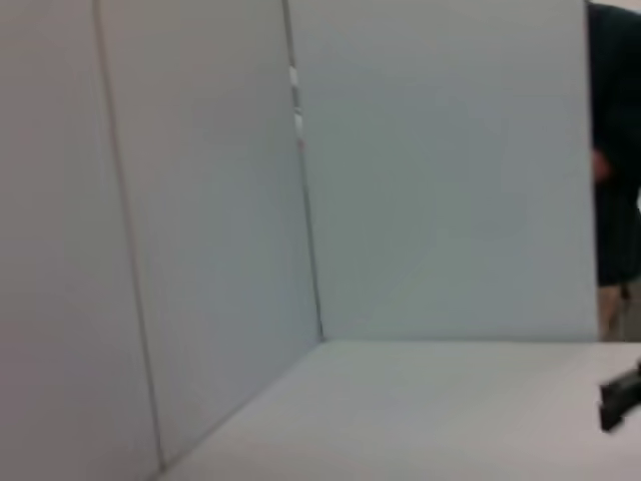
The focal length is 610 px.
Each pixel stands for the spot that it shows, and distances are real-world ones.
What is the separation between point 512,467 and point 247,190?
442mm

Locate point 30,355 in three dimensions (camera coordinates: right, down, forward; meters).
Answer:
(-0.220, 0.087, 0.478)

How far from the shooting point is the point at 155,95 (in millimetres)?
620

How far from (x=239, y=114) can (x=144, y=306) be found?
0.292m

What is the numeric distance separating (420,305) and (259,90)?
1.272ft

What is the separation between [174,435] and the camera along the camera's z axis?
2.081 ft

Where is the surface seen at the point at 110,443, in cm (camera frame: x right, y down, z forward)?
(-18.2, 17.9, 55.1)

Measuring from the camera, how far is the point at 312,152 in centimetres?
94.2

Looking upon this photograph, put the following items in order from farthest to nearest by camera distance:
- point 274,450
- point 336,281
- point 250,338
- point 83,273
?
1. point 336,281
2. point 250,338
3. point 274,450
4. point 83,273

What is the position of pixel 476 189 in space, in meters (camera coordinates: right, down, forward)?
(0.226, -0.074, 0.850)

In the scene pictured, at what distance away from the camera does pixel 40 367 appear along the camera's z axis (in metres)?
0.485

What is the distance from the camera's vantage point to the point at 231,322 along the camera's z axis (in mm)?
740

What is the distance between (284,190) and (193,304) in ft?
0.866

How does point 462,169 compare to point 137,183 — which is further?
point 462,169

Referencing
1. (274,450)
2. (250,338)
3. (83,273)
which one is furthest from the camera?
(250,338)

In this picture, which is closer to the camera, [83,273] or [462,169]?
[83,273]

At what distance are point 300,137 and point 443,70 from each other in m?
0.232

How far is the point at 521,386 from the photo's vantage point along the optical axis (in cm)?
72.2

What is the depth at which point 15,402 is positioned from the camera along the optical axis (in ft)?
1.524

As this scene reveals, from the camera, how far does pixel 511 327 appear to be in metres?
0.863

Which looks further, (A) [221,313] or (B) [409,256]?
(B) [409,256]

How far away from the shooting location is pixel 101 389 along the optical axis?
1.783 ft

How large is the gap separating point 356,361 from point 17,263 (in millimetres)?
534
